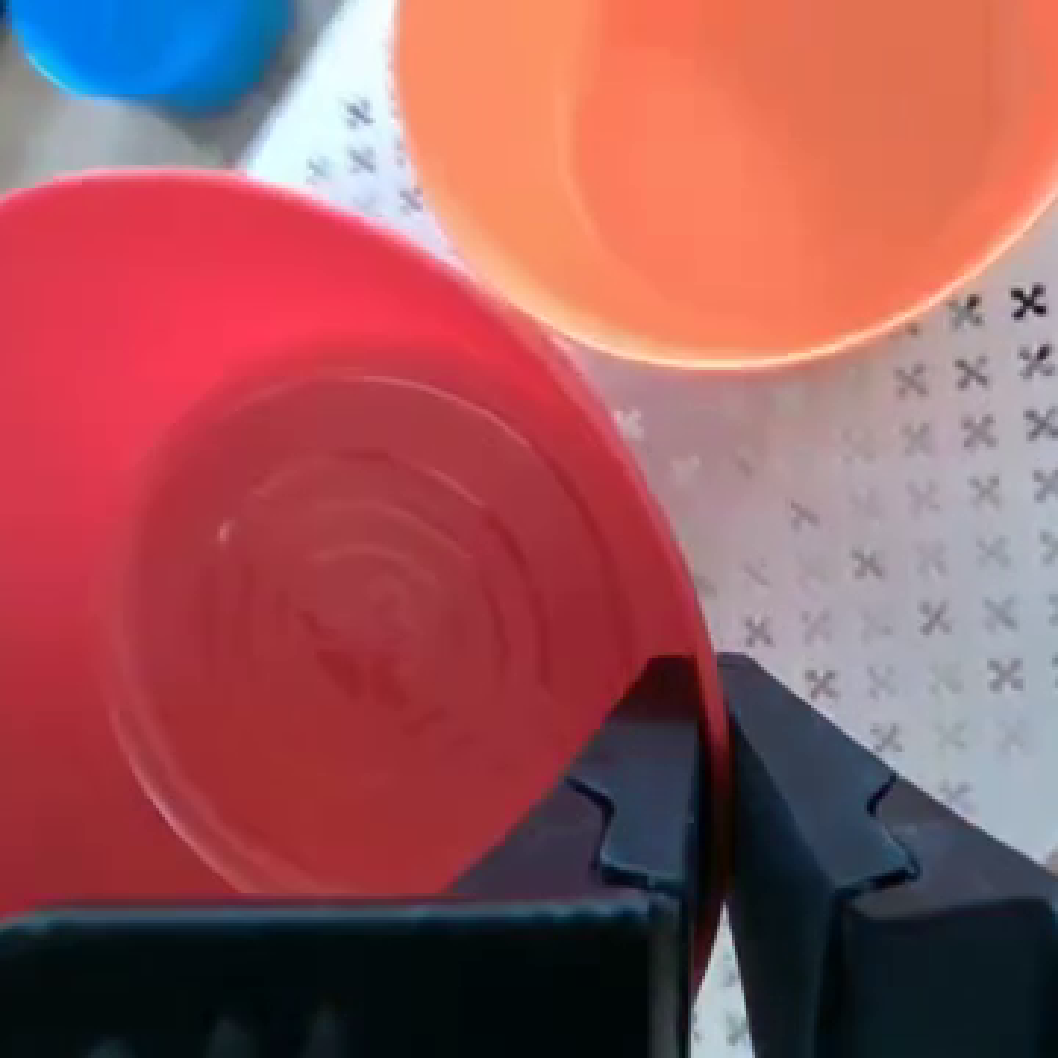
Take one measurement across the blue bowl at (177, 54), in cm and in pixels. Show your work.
Physical size ≈ 10.5 cm
Edge pixels: (27, 55), (274, 55)
Size in the image = 274 - 27 = 247 px
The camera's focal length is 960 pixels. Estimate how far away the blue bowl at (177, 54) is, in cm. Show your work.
Distance from the camera = focal length × physical size / size in the image = 960 × 10.5 / 247 = 40.8 cm
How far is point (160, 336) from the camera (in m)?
0.127
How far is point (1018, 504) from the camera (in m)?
0.169
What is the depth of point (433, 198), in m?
0.150
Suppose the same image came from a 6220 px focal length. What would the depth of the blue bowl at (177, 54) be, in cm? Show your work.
Distance from the camera = focal length × physical size / size in the image = 6220 × 10.5 / 247 = 264.4 cm
